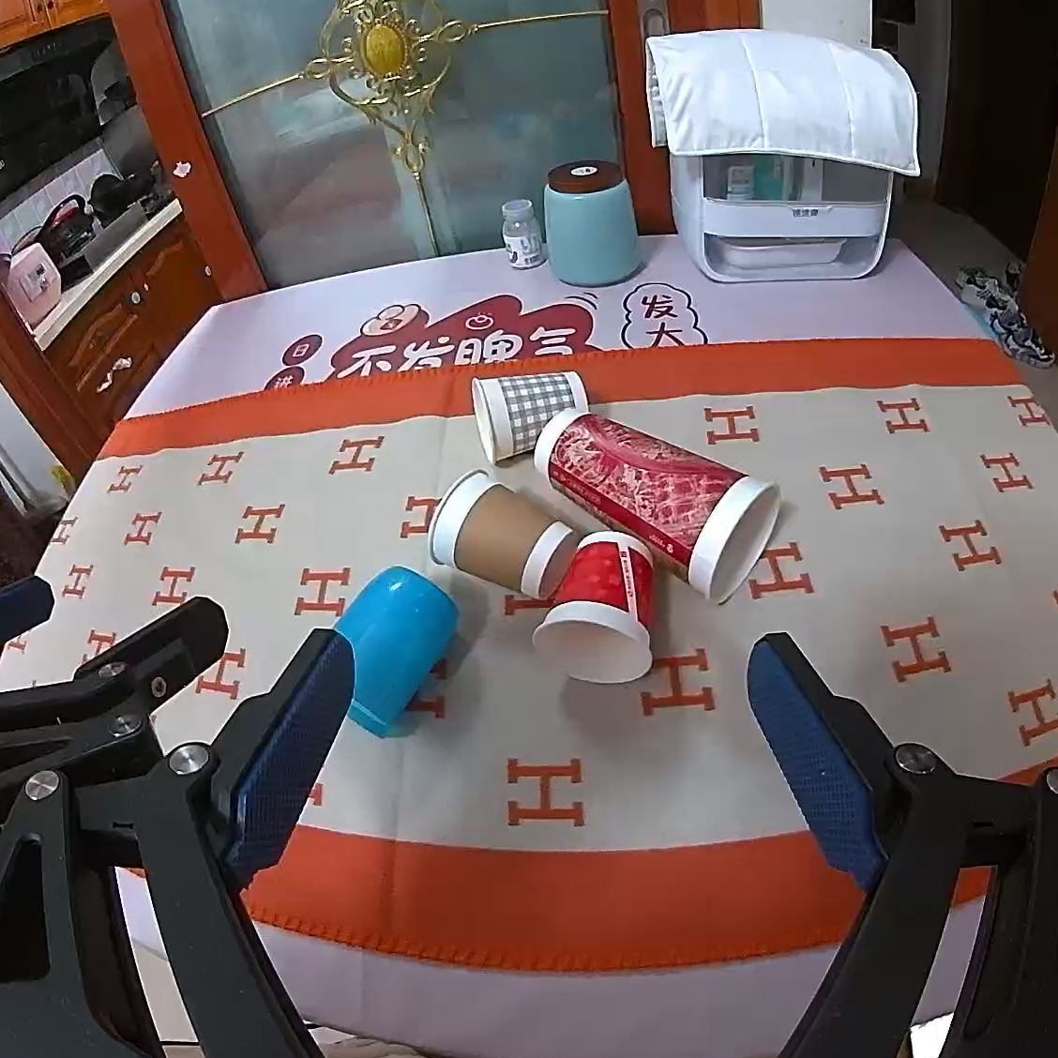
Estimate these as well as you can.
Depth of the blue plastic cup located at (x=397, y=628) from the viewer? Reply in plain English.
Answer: Maybe 35.4 cm.
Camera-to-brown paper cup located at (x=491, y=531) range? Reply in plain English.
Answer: The brown paper cup located at (x=491, y=531) sits about 38.9 cm away.
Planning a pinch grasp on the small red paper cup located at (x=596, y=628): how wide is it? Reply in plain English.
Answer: Approximately 6.0 cm.
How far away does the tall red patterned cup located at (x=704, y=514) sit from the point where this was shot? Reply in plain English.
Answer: 34.8 cm or so.
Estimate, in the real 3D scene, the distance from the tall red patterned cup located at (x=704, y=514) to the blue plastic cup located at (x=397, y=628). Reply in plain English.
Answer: Roughly 20.7 cm.
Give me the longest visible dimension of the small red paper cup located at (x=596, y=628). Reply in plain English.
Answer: I'd say 9.7 cm.
